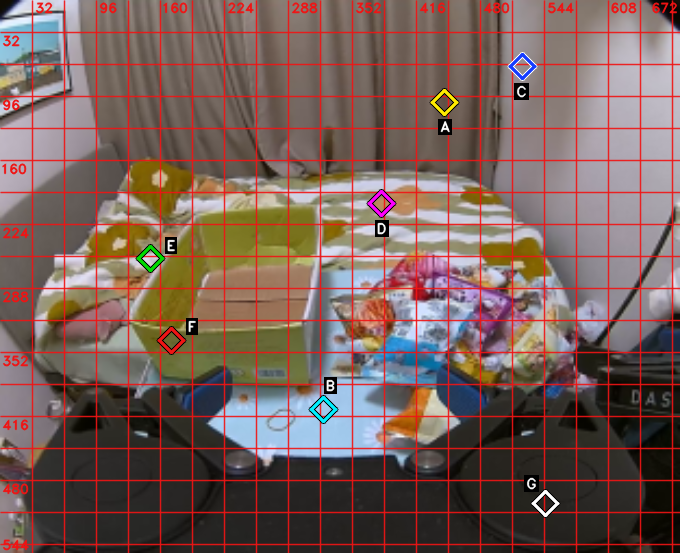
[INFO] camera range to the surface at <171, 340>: 356mm
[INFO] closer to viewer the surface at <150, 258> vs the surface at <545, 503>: the surface at <545, 503>
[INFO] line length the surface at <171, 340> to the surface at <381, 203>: 1019mm
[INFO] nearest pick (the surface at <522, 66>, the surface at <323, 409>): the surface at <323, 409>
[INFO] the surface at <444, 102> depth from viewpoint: 1289mm
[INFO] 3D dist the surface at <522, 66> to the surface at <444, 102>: 457mm
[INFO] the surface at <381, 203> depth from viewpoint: 1201mm
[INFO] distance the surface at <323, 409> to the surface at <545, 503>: 378mm
